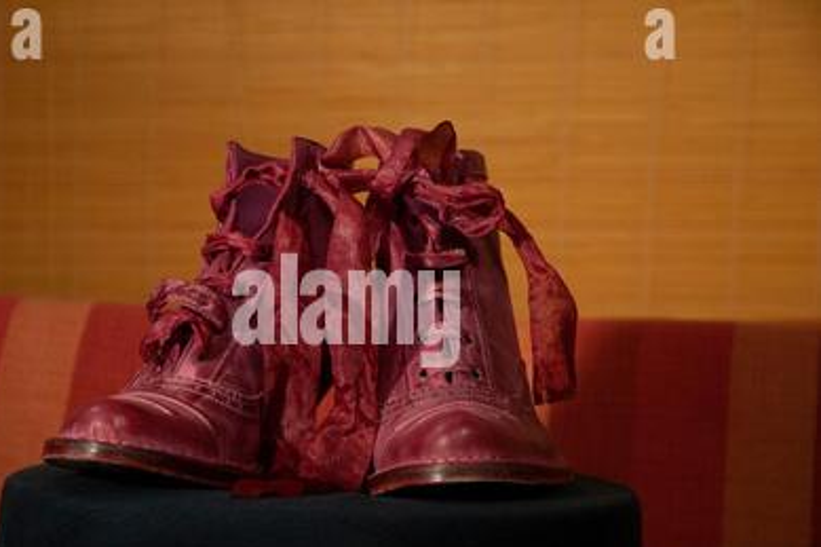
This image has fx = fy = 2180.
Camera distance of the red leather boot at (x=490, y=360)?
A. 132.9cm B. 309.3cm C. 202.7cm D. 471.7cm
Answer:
A. 132.9cm
